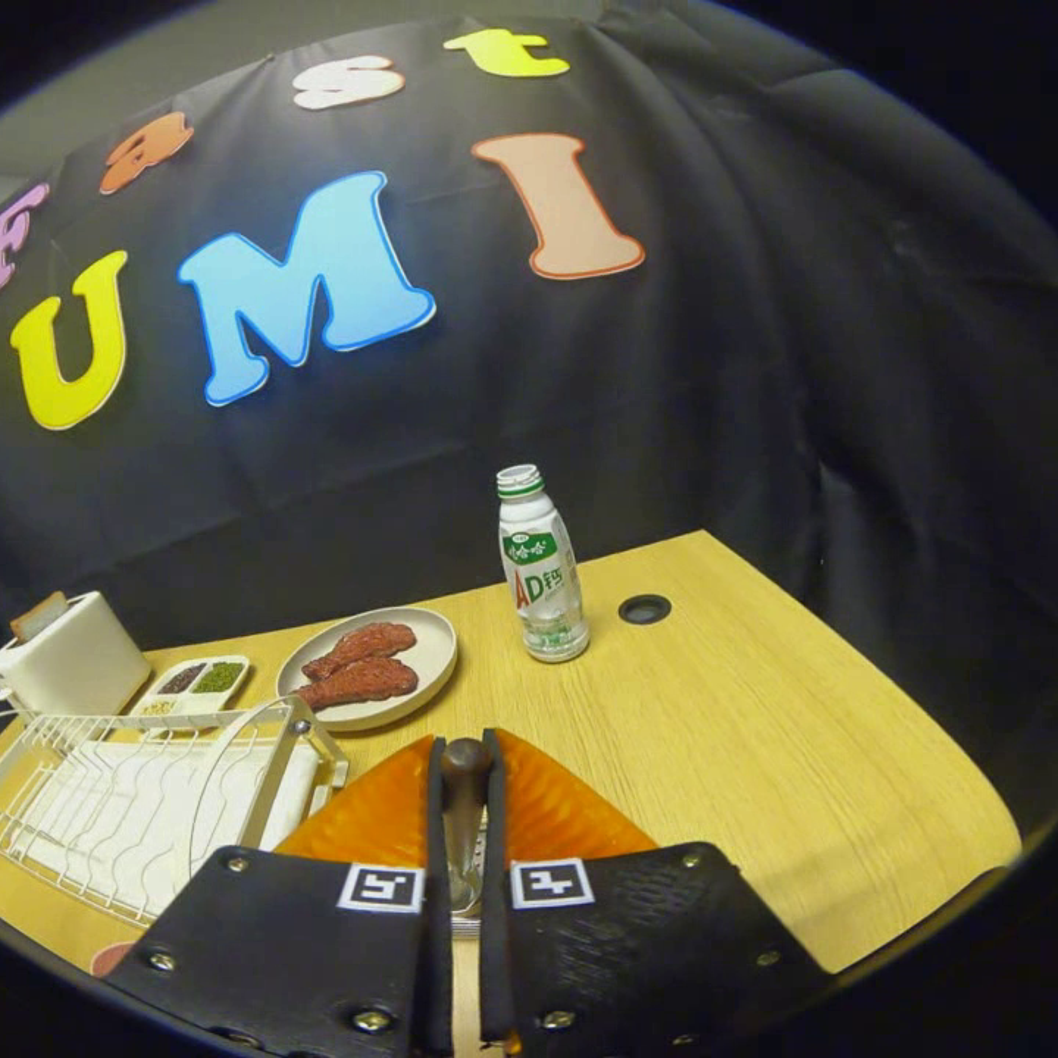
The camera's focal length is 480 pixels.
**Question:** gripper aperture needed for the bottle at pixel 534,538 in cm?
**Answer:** 5.5 cm.

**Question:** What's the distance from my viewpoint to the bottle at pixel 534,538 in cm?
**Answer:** 35.4 cm.

